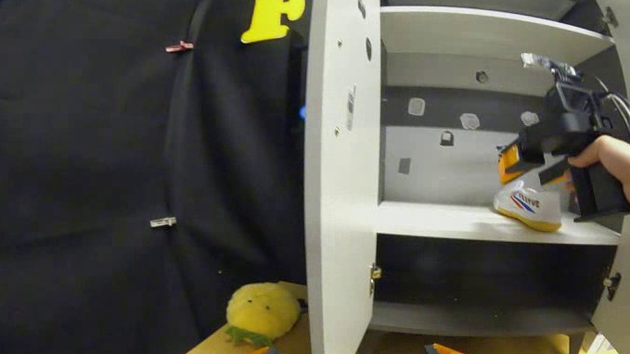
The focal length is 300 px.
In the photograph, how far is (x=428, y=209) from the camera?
1.924 feet

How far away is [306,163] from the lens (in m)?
0.235

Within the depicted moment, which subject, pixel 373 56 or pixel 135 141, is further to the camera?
pixel 135 141

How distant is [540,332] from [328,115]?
1.727ft

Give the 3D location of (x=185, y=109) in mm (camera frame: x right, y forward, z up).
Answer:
(-458, 953, 277)

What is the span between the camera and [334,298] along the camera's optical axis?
0.881 ft

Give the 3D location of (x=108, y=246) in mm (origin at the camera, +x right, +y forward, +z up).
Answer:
(-621, 700, -203)

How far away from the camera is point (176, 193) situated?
939mm

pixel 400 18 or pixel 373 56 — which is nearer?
pixel 373 56

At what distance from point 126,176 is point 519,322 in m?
1.076

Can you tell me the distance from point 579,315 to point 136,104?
1313mm

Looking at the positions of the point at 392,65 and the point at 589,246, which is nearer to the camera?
the point at 589,246

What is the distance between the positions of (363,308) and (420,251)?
35.8 cm

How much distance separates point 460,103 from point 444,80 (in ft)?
0.261

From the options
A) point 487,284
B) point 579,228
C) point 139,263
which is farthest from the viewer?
point 139,263

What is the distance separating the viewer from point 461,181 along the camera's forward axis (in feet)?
2.130

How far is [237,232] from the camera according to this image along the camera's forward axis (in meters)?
0.963

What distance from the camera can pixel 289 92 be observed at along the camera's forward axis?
91.0 centimetres

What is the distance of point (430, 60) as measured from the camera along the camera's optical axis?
674 millimetres

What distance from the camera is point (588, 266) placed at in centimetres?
37.3

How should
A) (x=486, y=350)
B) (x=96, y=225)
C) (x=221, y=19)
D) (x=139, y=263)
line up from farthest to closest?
(x=221, y=19), (x=139, y=263), (x=96, y=225), (x=486, y=350)

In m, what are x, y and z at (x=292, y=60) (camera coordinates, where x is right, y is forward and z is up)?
(-0.081, 0.906, 0.435)

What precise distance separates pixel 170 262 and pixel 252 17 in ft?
3.439
